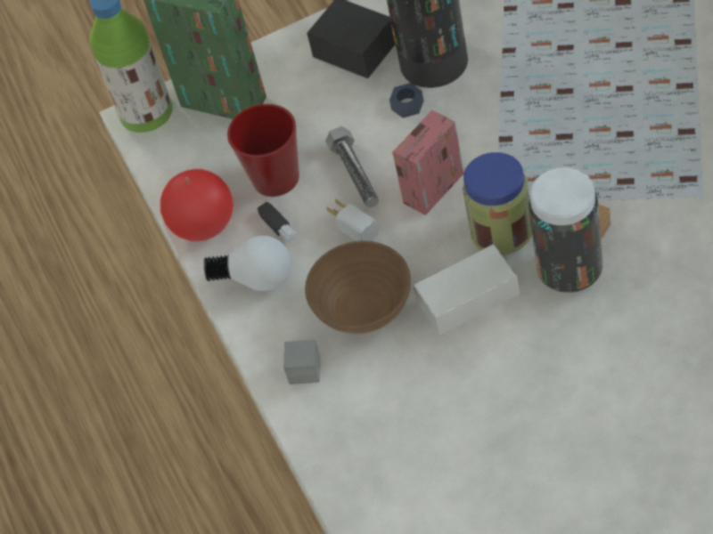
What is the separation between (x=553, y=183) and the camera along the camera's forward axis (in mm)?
1740

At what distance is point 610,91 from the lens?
1.96 meters

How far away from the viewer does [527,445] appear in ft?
5.65

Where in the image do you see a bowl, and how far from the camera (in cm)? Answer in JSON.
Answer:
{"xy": [358, 287], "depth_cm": 185.5}

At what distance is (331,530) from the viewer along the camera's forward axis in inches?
66.96

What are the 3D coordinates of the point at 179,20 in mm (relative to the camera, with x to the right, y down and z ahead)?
(-184, -256, 1912)

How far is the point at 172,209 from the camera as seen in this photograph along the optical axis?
188.1 centimetres

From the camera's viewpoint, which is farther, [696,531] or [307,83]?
[307,83]

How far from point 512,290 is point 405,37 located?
1.037 ft

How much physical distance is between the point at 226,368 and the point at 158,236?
290 mm

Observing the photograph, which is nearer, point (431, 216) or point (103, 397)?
point (431, 216)

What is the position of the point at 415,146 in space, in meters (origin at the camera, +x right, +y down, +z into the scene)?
(0.060, -0.121, 1.845)

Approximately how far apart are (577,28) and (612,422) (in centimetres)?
50.6

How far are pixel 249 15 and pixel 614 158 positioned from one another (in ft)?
4.53

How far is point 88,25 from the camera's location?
10.550 ft

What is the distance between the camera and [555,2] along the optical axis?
2050mm

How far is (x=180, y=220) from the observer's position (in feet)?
6.17

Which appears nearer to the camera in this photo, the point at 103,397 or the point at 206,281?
the point at 206,281

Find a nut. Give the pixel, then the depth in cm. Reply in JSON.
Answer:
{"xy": [404, 94], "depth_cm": 199.4}
